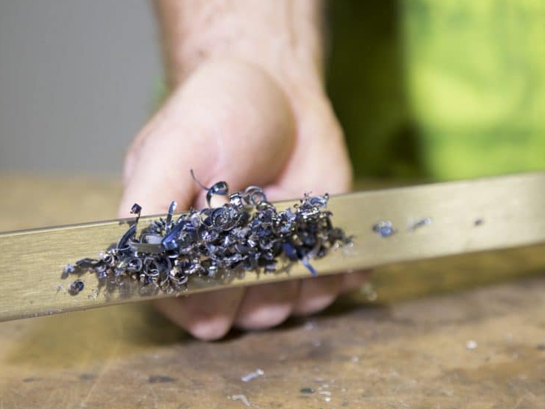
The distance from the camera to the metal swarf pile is 38 centimeters.
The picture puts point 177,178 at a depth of 41 centimeters.
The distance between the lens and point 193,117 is 44 centimeters.
